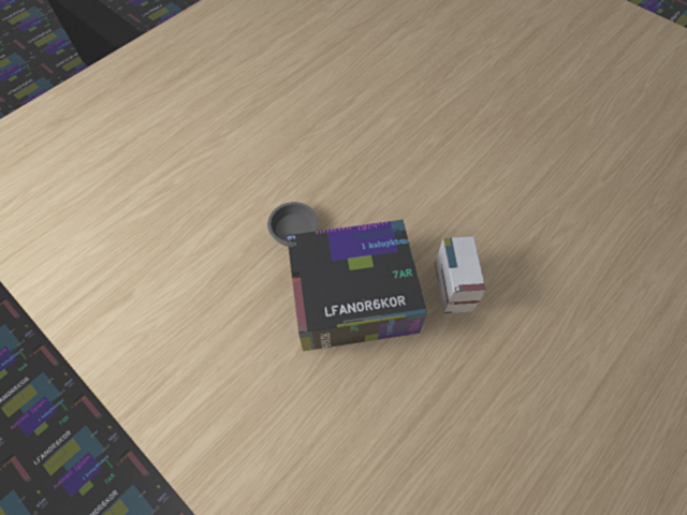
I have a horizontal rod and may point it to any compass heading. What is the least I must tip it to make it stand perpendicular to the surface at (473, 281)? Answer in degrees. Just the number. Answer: 90
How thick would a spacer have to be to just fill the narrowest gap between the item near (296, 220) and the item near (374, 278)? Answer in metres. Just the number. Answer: 0.009
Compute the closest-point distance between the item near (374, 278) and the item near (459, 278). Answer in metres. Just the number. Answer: 0.030
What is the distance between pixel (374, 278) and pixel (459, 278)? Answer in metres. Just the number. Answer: 0.085
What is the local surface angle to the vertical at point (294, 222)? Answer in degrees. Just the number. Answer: 90
